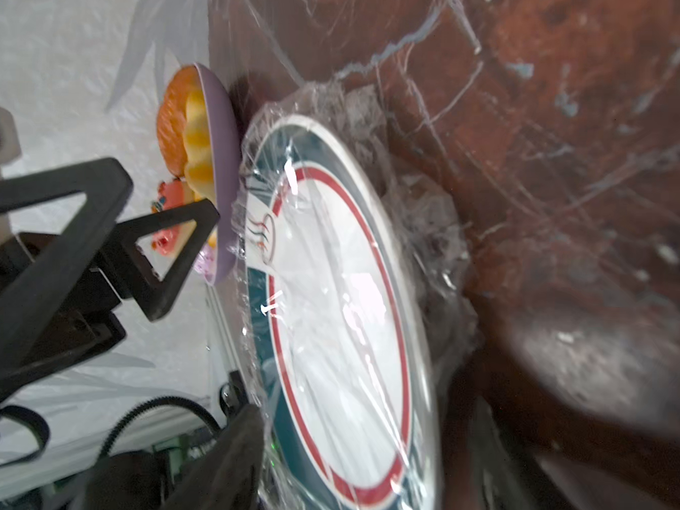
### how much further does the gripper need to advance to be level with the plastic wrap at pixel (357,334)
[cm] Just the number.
3.6

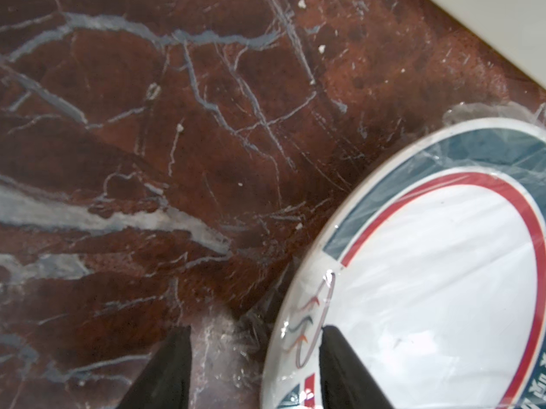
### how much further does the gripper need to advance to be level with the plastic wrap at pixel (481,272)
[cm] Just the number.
3.8

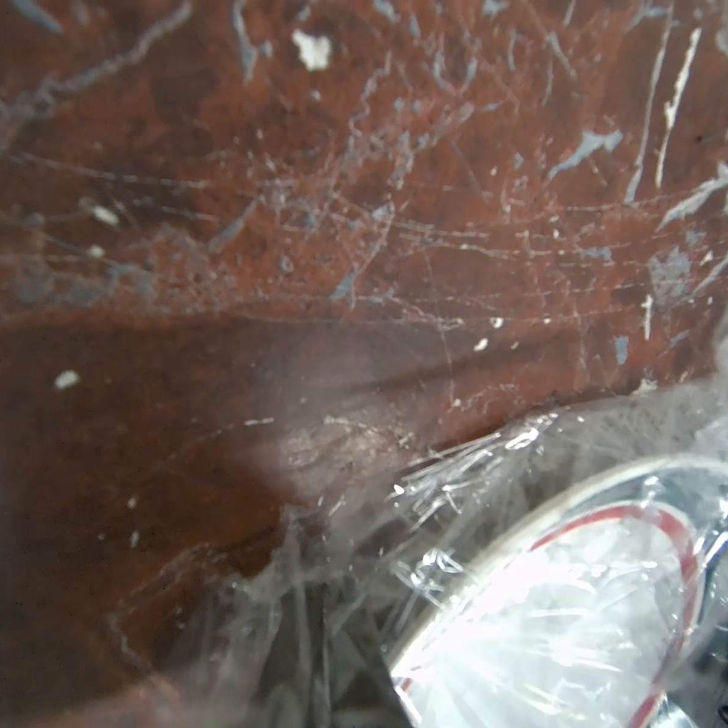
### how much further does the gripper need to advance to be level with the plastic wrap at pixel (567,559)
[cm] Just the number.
1.9

